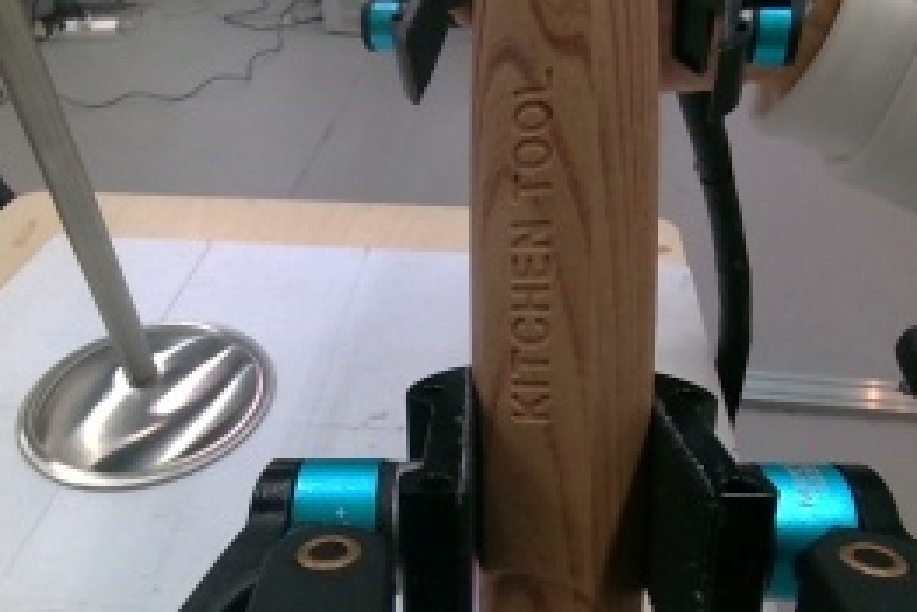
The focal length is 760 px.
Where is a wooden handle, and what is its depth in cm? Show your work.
Pixel: (565, 162)
Opposite edges: (474, 333), (652, 333)
Apparent size = 652 - 474 = 178 px
Physical size ≈ 2.2 cm
Depth = focal length × physical size / apparent size = 760 × 2.2 / 178 = 9.4 cm
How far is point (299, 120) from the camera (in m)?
2.19
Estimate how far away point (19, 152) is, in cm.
203.2
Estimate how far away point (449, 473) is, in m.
0.08
